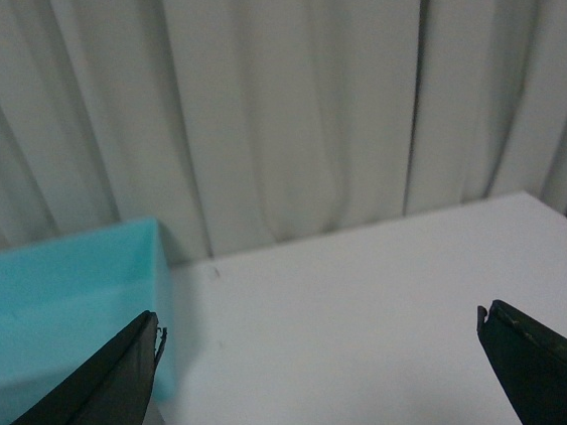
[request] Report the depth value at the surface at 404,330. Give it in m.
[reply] Roughly 0.482 metres
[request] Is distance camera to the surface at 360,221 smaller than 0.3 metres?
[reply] Nope
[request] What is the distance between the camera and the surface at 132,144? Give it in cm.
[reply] Roughly 50.4 centimetres
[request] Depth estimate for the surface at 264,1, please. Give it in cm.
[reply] Roughly 44.8 centimetres
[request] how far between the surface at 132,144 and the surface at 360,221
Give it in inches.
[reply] Roughly 14.5 inches
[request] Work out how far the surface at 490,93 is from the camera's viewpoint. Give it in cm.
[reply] Roughly 56.9 centimetres
